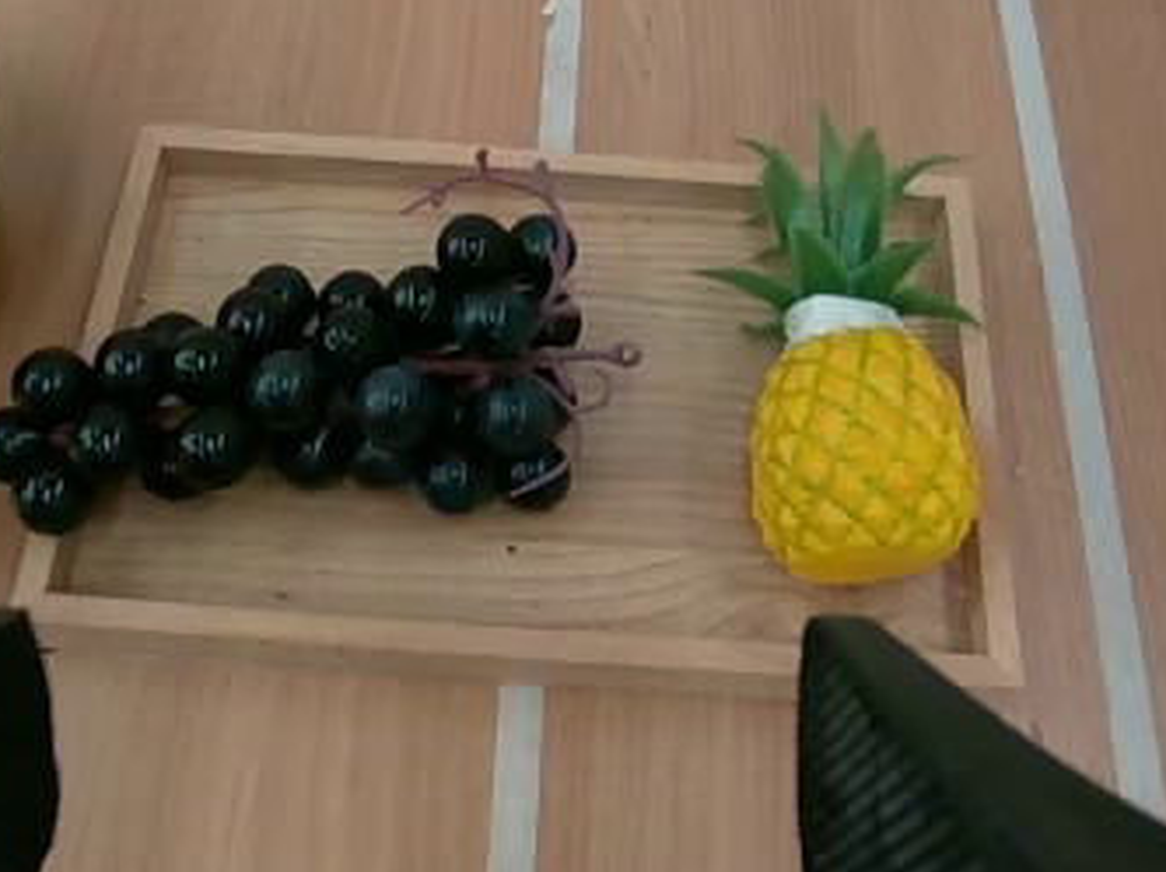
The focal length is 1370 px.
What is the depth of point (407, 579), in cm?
37.2
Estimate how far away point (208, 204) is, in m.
0.430
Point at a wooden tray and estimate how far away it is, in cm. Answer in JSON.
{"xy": [649, 583], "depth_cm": 37.4}
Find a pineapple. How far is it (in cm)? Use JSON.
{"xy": [866, 467], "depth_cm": 33.1}
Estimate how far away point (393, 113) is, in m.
0.462
